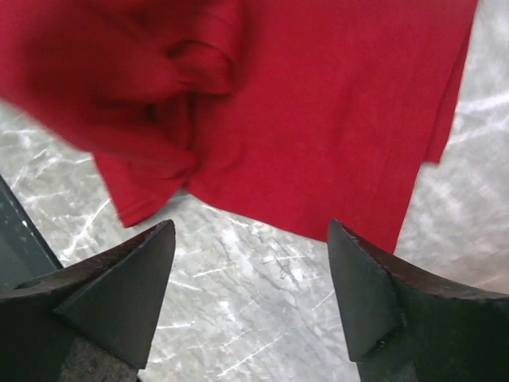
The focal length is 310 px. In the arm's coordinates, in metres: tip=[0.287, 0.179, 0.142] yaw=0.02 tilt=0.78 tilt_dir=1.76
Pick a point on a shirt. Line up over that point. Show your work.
Shirt: pixel (318, 103)
Where the gripper would land: (279, 194)
Error right in the picture ≈ 0.032 m
Error up in the picture ≈ 0.076 m
Picture right, in the arm's axes = (cos(yaw), sin(yaw)) = (cos(0.02), sin(0.02)) = (1.000, 0.020)
Picture up, in the arm's axes = (-sin(yaw), cos(yaw)) = (-0.020, 1.000)
Move = error right × picture right + error up × picture up = 0.032 × (1.000, 0.020) + 0.076 × (-0.020, 1.000) = (0.030, 0.077) m
Goal = tip + move = (0.287, 0.179) + (0.030, 0.077) = (0.317, 0.256) m
Distance to move = √(0.030² + 0.077²) = 0.083 m
Already lined up (within 0.02 m)? 0.083 ≥ 0.02, so no
